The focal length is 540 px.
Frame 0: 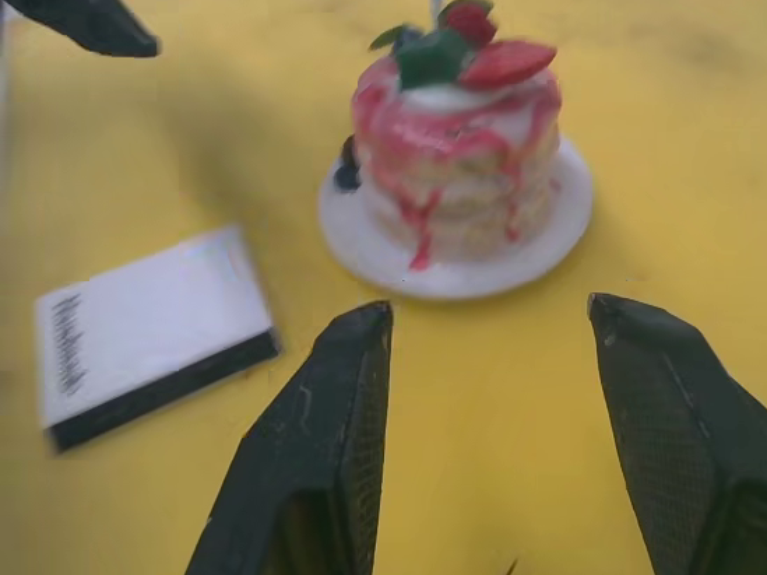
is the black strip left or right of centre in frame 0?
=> left
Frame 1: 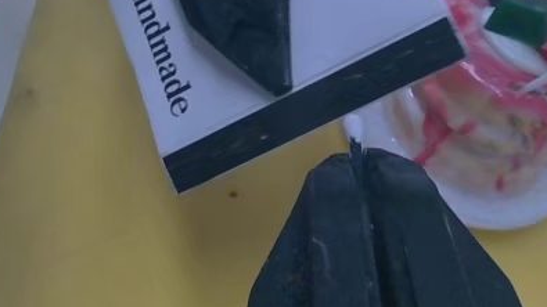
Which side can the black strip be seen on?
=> right
